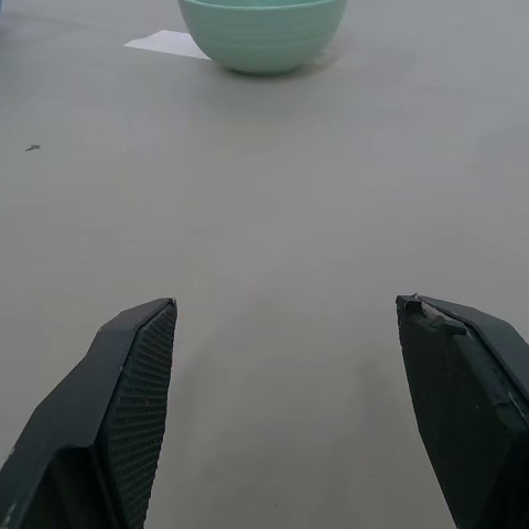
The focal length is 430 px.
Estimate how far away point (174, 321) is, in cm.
9.6
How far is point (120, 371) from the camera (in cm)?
6.7
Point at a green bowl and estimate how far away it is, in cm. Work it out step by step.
Position in the image: (260, 38)
Endpoints: (193, 37), (332, 37)
Size in pixels = 332 - 193 = 139 px
True size: about 10.1 cm
Distance = focal length * true size / size in pixels = 430 * 10.1 / 139 = 31.2 cm
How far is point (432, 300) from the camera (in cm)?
9.1
